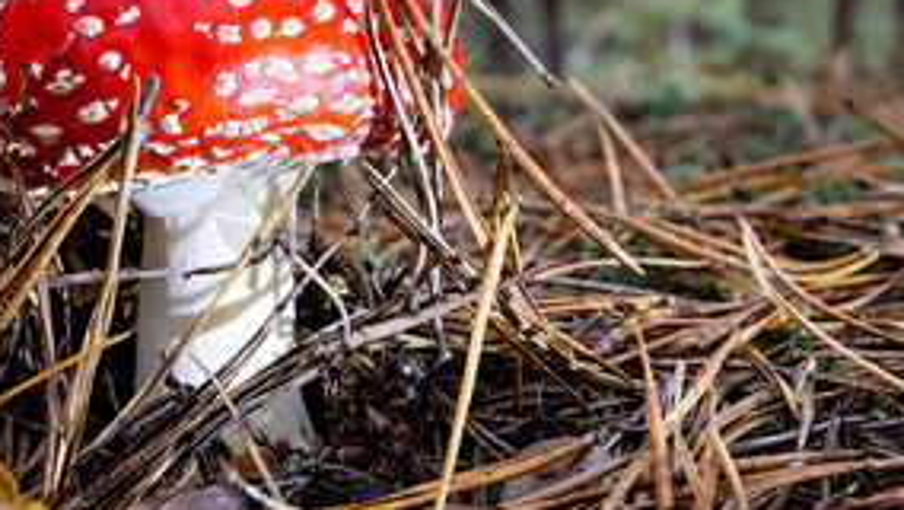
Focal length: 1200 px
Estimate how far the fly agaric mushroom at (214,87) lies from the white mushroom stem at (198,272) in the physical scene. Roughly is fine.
3 centimetres
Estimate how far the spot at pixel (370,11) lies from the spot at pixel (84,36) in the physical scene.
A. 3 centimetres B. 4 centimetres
B
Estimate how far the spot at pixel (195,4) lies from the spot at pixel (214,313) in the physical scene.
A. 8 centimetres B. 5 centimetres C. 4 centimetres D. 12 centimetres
B
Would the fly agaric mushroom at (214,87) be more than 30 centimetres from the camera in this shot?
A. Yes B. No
B
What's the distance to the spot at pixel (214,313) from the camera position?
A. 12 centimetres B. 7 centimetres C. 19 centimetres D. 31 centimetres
C
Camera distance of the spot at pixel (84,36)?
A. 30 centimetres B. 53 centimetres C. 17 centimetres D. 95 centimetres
C
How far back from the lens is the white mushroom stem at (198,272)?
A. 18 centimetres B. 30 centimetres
A
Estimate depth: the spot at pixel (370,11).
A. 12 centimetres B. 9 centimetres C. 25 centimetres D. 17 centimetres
D
